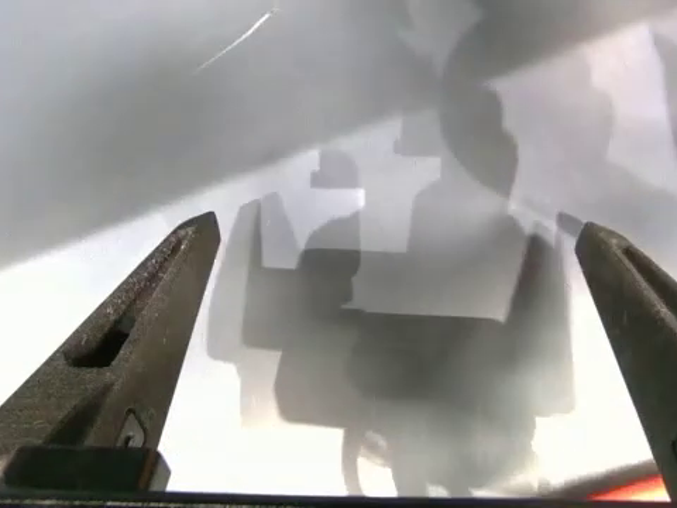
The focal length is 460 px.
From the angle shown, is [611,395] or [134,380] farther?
[611,395]

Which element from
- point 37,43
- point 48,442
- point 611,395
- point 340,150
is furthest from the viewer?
point 37,43

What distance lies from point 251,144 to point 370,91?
4.5cm

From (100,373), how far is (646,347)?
0.10m

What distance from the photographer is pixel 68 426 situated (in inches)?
2.74

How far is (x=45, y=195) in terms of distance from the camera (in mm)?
176

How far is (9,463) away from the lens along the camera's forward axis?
63 millimetres

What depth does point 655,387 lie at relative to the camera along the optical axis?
89 millimetres

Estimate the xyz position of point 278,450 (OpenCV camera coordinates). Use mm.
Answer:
(-18, 61, 142)

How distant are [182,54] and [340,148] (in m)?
0.07

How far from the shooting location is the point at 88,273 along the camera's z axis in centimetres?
16.7

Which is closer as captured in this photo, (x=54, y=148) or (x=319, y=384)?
(x=319, y=384)

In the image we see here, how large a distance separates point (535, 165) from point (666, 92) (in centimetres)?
4.6

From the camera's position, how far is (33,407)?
7.2 centimetres

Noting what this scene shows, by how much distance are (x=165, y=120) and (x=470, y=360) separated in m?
0.14

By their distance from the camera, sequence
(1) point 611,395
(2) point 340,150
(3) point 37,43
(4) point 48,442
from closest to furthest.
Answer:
(4) point 48,442 → (1) point 611,395 → (2) point 340,150 → (3) point 37,43

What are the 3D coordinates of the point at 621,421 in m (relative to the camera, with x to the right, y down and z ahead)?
(0.079, 0.047, 0.124)

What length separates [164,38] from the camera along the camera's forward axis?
17.8 centimetres

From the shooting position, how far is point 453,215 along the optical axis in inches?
5.69

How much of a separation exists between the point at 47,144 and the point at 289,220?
102 millimetres

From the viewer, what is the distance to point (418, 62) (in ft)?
0.51

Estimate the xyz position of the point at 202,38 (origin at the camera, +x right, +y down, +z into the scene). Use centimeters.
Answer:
(-5.1, -8.0, 17.5)

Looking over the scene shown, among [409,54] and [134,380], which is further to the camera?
[409,54]
